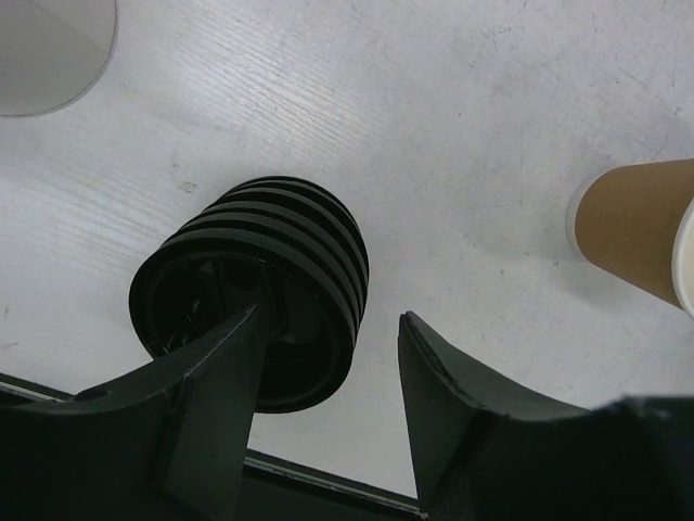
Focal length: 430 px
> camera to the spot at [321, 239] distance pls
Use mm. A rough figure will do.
170 millimetres
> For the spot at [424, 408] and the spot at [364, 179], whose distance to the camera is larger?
the spot at [364, 179]
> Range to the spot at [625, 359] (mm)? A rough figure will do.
311 millimetres
